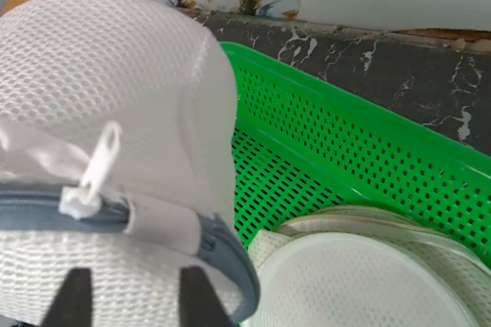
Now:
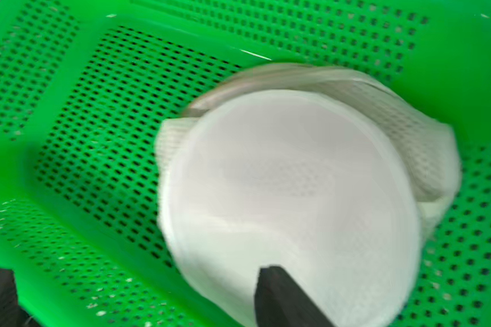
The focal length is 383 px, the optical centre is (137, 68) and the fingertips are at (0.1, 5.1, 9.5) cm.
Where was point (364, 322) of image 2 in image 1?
out of view
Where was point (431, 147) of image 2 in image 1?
out of view
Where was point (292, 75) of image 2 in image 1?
[390, 227]
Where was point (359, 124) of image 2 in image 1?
[446, 299]
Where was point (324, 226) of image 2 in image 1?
out of view
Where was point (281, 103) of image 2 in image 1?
[371, 251]
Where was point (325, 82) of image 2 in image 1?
[424, 244]
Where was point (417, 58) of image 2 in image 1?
out of view
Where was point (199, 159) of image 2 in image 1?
[285, 276]
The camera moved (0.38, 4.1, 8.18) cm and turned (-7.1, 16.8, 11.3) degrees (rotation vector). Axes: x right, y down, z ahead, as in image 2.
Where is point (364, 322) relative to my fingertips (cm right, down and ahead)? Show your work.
Same point in image 1: out of view, so can't triangulate
Depth ≈ 22.1 cm
Right of the camera ≈ 13.2 cm
Down from the camera ≈ 13.7 cm
Offset = (right, down, depth) - fingertips = (13.2, 13.7, 22.1) - (0.1, 5.1, 9.5) = (13.1, 8.6, 12.6) cm
Between the fingers? no
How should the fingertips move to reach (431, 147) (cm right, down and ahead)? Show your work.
Same point in image 1: out of view, so can't triangulate
Depth ≈ 24.0 cm
Right of the camera ≈ 18.5 cm
Down from the camera ≈ 4.6 cm
Offset = (right, down, depth) - fingertips = (18.5, 4.6, 24.0) - (0.1, 5.1, 9.5) = (18.4, -0.5, 14.5) cm
Between the fingers? no
